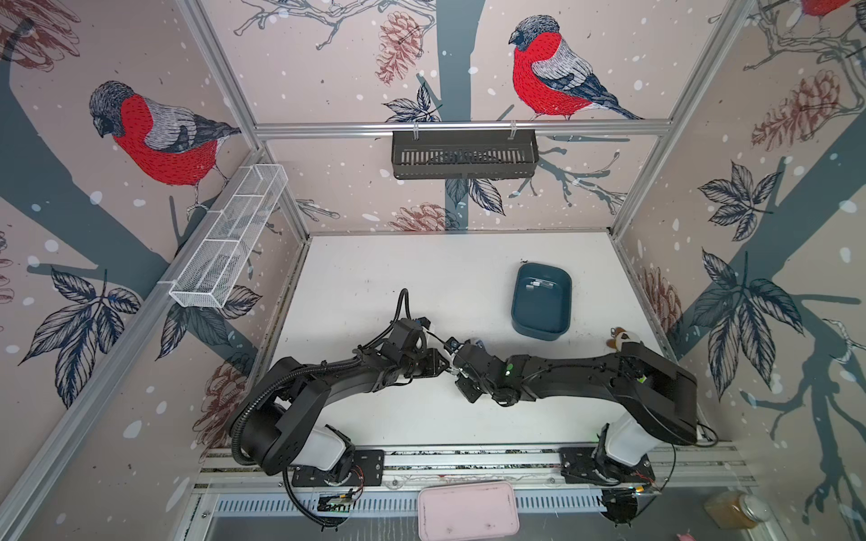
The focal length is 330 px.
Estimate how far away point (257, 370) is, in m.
0.956
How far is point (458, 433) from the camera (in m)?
0.799
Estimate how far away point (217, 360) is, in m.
0.837
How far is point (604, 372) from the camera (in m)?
0.495
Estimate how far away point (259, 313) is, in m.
1.004
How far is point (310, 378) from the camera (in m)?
0.489
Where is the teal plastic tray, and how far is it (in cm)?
(541, 294), 106.0 cm
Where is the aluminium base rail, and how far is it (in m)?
(552, 479), 0.730 m
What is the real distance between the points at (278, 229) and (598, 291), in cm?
109.0
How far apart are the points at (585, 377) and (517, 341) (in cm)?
42.3
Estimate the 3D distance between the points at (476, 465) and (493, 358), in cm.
28.8
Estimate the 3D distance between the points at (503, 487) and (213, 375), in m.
0.731
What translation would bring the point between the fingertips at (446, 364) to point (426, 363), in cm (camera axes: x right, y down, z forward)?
-4.9, -3.2, -9.1
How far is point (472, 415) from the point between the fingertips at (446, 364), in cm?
14.0
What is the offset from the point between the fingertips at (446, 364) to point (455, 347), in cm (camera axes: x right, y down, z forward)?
2.1, -7.8, -11.7
